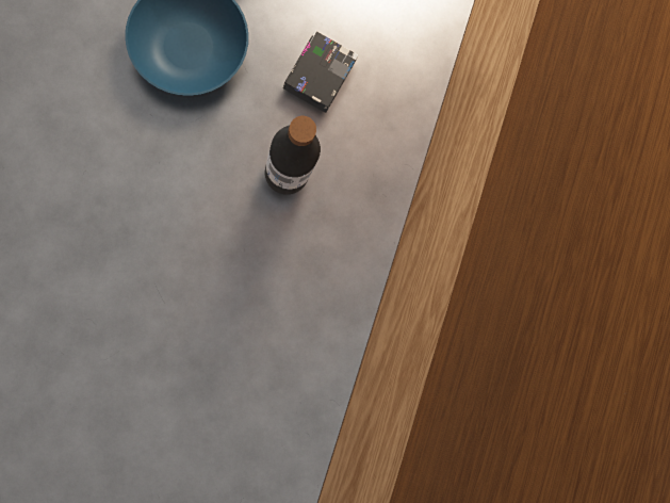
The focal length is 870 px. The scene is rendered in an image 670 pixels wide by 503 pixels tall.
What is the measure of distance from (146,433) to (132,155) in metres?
0.363

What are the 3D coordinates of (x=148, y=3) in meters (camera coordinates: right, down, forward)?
(-0.249, -0.331, 1.152)

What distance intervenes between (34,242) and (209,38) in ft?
1.177

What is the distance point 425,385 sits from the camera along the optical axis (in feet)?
6.373

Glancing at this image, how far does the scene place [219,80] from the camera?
1154 mm

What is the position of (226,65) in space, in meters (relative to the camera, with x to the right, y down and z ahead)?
(-0.146, -0.251, 1.169)

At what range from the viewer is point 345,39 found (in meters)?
1.211

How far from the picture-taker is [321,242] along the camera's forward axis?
1.173 m

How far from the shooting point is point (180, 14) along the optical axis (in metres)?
1.179

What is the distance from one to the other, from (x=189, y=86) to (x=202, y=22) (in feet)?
0.319

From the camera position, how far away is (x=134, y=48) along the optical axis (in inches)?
45.00

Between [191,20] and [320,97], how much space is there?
0.208 metres

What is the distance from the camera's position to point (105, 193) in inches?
45.00

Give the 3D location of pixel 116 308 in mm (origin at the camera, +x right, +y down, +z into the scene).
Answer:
(-283, 74, 1128)

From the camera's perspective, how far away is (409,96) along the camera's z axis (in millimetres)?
1213

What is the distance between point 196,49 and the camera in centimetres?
117.8
